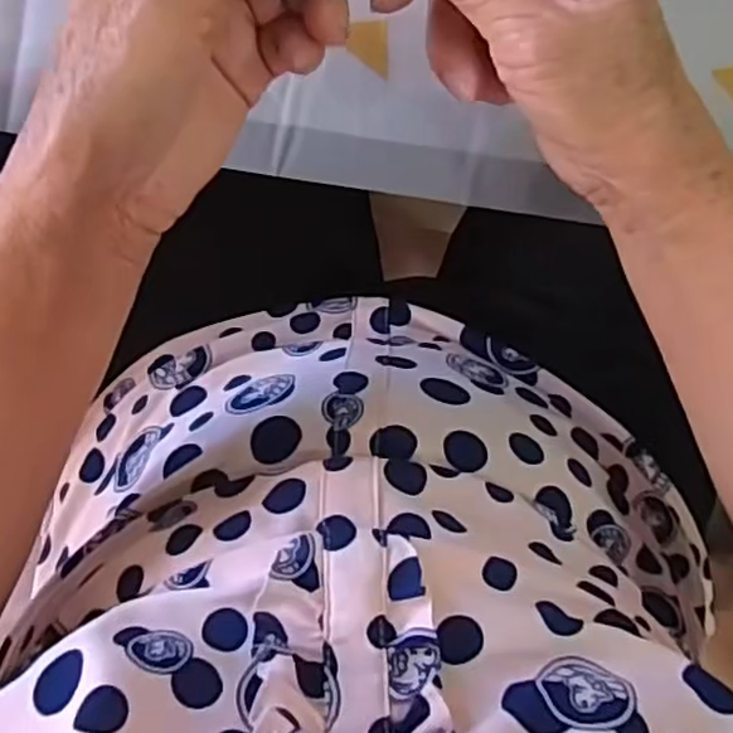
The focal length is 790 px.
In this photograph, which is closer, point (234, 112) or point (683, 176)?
point (683, 176)

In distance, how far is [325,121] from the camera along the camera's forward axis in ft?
1.124

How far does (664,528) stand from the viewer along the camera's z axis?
1.332 feet

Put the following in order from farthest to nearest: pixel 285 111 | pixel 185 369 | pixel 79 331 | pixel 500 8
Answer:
pixel 185 369
pixel 285 111
pixel 79 331
pixel 500 8

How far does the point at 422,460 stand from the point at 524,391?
9.3cm

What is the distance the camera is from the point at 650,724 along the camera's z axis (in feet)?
0.863

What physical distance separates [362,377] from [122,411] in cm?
14.1

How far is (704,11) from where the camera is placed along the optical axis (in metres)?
0.344

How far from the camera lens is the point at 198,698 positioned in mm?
252

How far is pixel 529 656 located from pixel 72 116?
0.221 m

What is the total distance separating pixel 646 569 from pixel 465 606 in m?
0.119

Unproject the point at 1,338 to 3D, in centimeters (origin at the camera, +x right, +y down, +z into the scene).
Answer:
(-11.5, -1.0, 24.6)

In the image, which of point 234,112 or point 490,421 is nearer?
point 234,112

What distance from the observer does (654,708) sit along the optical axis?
0.268 meters

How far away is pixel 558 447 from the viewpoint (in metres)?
0.355

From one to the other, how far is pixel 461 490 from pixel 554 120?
146 mm

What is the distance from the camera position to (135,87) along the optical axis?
214 mm

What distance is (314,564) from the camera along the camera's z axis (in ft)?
0.893

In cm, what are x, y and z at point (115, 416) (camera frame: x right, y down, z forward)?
(-13.1, 2.4, 41.4)

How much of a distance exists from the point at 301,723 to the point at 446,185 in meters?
0.225

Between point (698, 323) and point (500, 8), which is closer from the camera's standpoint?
point (500, 8)

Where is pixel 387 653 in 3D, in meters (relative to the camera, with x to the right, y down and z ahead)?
(0.006, 0.089, 0.271)

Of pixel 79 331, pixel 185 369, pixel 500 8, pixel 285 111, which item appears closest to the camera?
pixel 500 8
